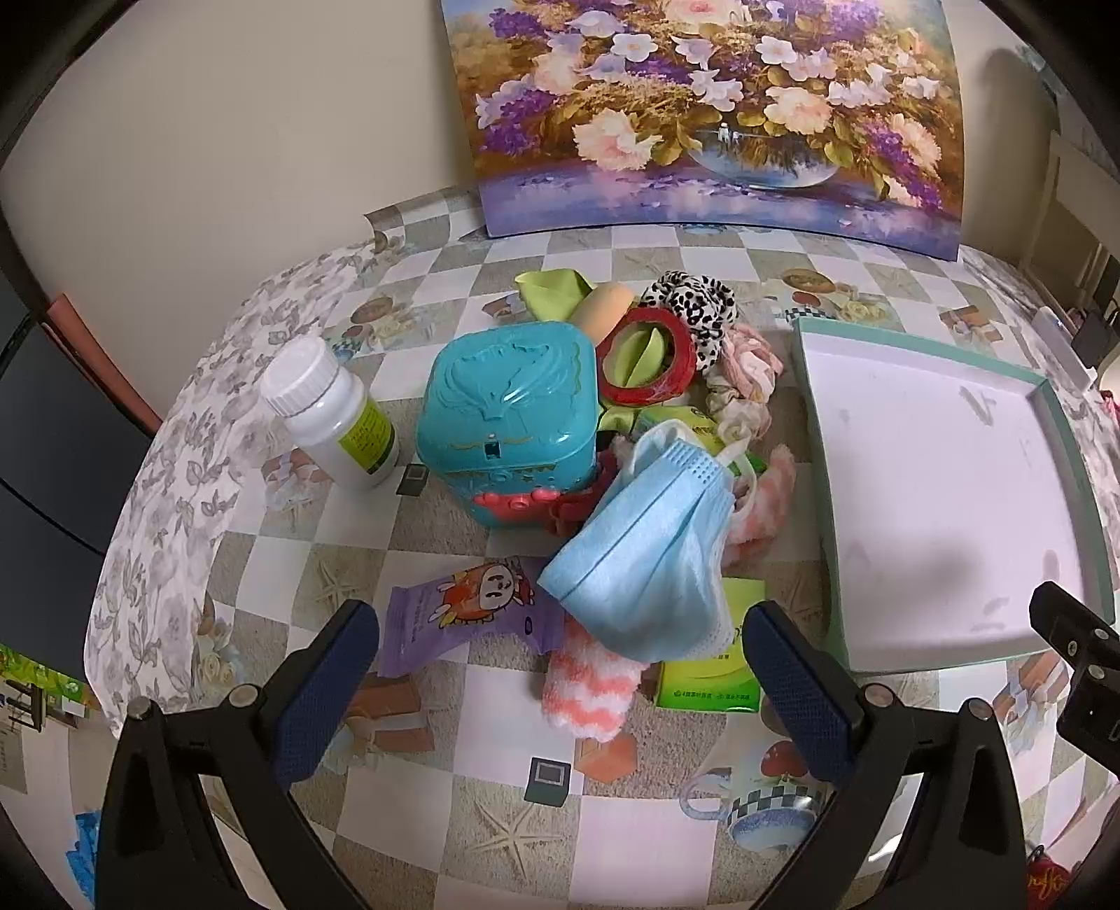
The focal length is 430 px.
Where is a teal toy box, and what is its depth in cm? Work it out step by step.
Location: (507, 425)
Opposite edges: (417, 430), (597, 419)
Span in pixels = sqrt((597 - 417)**2 + (430 - 419)**2) = 180 px
Real span ~ 7.8 cm
Distance from the camera = focal length * real span / span in pixels = 430 * 7.8 / 180 = 18.6 cm
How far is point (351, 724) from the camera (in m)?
0.199
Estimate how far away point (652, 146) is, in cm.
33.2
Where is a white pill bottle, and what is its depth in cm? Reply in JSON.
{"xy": [332, 418], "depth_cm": 22.6}
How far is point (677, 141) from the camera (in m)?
0.322
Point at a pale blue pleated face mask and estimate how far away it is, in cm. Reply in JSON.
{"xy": [635, 576], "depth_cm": 14.6}
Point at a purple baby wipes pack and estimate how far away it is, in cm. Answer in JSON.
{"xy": [491, 598], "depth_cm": 18.9}
